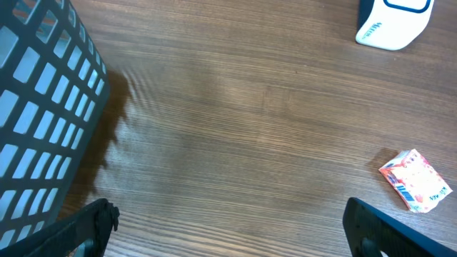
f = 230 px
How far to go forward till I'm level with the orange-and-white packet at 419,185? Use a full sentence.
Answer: The fingertips would draw even with the orange-and-white packet at 419,185 after a forward move of 17.4 cm.
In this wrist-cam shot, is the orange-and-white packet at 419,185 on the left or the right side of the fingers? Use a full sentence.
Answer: To center on the orange-and-white packet at 419,185, the arm must translate right.
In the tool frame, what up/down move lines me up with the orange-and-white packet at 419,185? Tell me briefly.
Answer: Shift 13.1 cm down.
